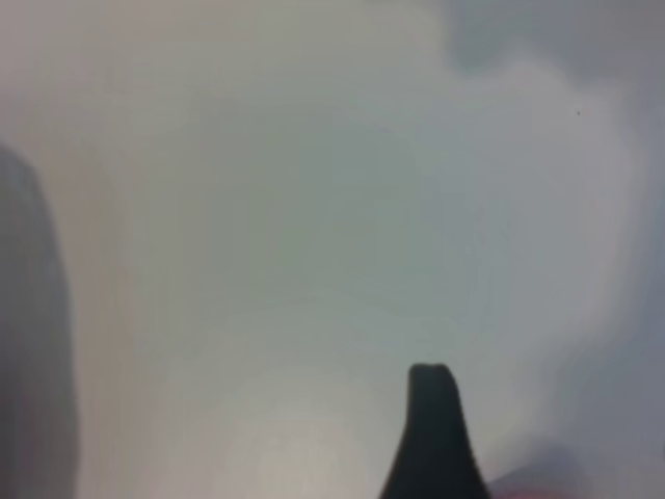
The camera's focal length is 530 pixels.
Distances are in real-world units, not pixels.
Operator: Can you estimate how far pixel (x=321, y=178) is from pixel (x=397, y=208)?
Robot: roughly 39 millimetres
Operator: How distant is pixel (x=559, y=250) from pixel (x=180, y=108)?
Robot: roughly 191 millimetres
Operator: Estimate the distance between the camera and pixel (x=222, y=450).
Robot: roughly 261 millimetres
Operator: camera to pixel (x=397, y=208) distance pls
Robot: roughly 252 millimetres
Operator: how far away is pixel (x=368, y=77) from the camera in this shot
Robot: roughly 250 millimetres
